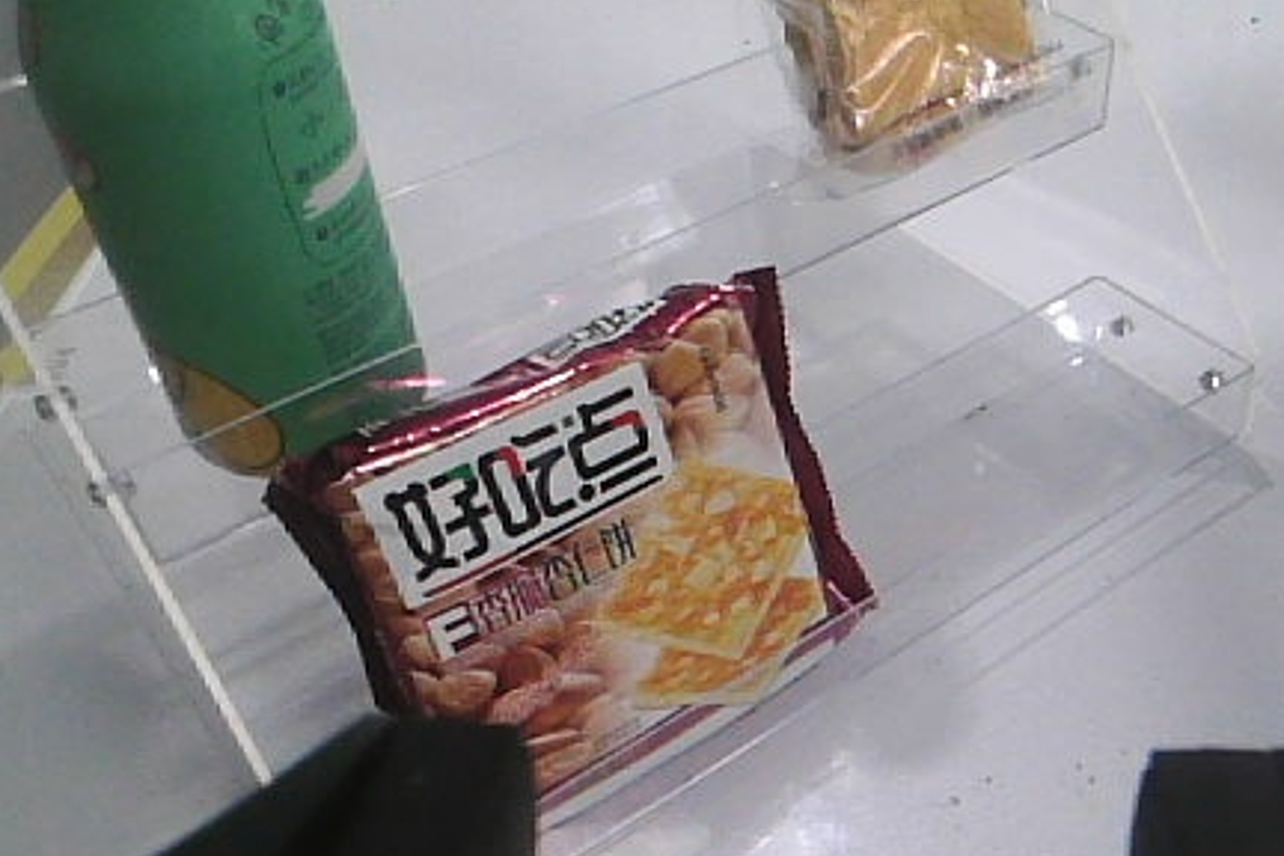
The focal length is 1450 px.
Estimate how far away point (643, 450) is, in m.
0.386
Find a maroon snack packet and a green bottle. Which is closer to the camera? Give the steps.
Maroon snack packet: pixel (589, 554), depth ~ 38.5 cm
Green bottle: pixel (173, 25), depth ~ 30.8 cm
Depths: 30.8 < 38.5
Answer: green bottle
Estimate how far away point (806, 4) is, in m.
0.449
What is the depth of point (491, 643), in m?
0.375
